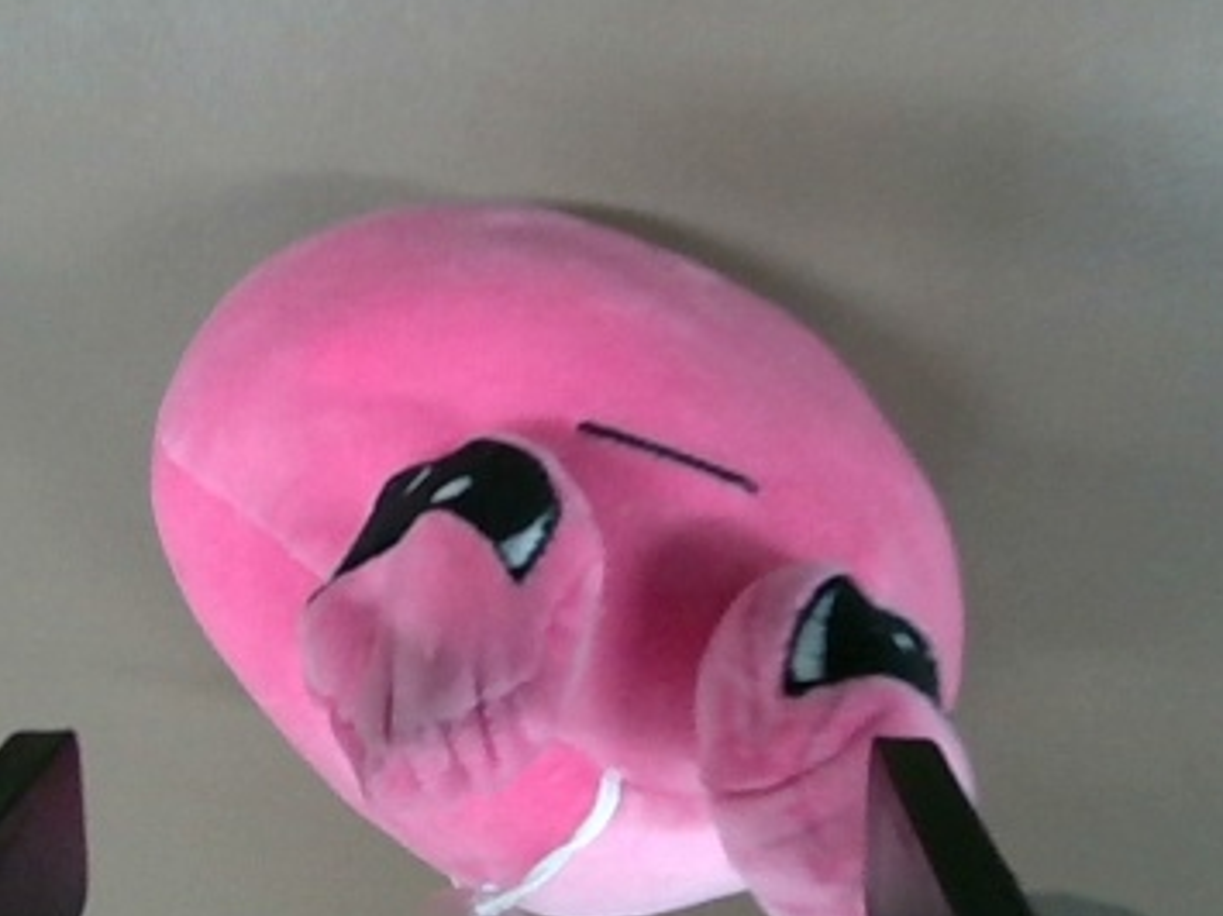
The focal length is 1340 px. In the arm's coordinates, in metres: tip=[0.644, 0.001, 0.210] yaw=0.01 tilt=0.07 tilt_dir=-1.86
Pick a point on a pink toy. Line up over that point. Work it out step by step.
Pink toy: pixel (559, 545)
Spot straight below the gripper: (487, 737)
Offset right in the picture ≈ 0.010 m
Offset up in the picture ≈ 0.021 m
Picture right, in the arm's axes = (cos(yaw), sin(yaw)) = (cos(0.01), sin(0.01)) = (1.000, 0.010)
Picture up, in the arm's axes = (-sin(yaw), cos(yaw)) = (-0.010, 1.000)
Move = offset right * picture right + offset up * picture up = 0.010 * (1.000, 0.010) + 0.021 * (-0.010, 1.000) = (0.010, 0.021) m
New position = tip + move = (0.644, 0.001) + (0.010, 0.021) = (0.654, 0.022) m
Distance to move = sqrt(0.010^2 + 0.021^2) = 0.023 m
Lined up already (within 0.02 m)? 0.023 >= 0.02, so no
